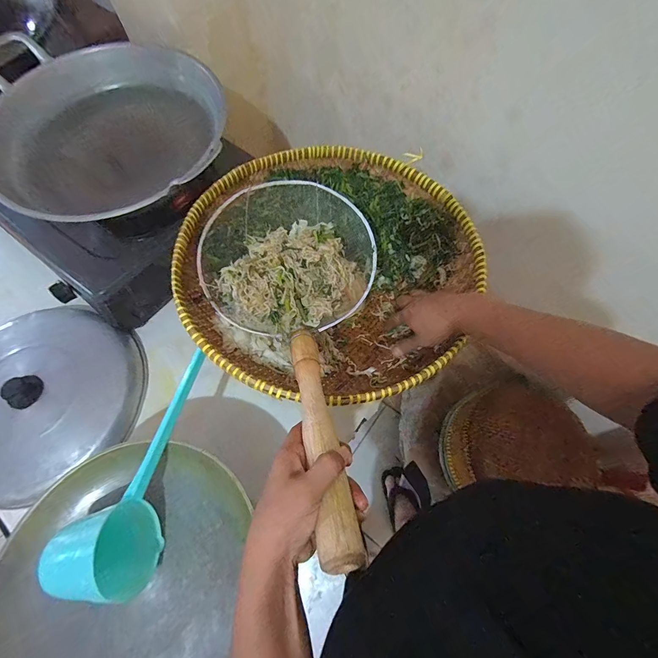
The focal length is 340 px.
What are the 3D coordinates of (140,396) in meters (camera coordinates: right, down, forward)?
(-0.348, 0.125, 0.620)

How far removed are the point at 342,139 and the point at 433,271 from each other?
1.459 ft

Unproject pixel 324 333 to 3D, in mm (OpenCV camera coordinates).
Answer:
(-8, 8, 522)

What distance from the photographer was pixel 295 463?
286 mm

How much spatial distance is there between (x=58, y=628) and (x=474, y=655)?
0.440m

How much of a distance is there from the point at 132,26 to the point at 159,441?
0.827 metres

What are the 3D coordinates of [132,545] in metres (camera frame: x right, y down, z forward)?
(-0.231, 0.255, 0.395)

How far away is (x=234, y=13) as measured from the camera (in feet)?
2.360

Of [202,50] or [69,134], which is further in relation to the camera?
[202,50]

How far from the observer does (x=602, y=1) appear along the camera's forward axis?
0.359m

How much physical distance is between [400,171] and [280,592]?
598mm

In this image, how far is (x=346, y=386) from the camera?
1.529ft

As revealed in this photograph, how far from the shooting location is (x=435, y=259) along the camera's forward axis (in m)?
0.565

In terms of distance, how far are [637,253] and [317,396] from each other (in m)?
0.513

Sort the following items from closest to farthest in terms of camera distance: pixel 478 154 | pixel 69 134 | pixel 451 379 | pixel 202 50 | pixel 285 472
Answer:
pixel 285 472
pixel 69 134
pixel 478 154
pixel 202 50
pixel 451 379

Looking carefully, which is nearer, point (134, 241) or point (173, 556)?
point (173, 556)

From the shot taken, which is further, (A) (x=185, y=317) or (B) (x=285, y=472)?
(A) (x=185, y=317)

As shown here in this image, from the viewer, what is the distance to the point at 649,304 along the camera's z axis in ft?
1.717

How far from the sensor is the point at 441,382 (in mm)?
1123

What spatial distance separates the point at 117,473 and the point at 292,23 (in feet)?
2.909

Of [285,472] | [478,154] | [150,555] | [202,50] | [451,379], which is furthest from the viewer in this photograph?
[451,379]

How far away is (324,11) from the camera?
2.016 feet

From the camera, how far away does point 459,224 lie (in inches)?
21.36
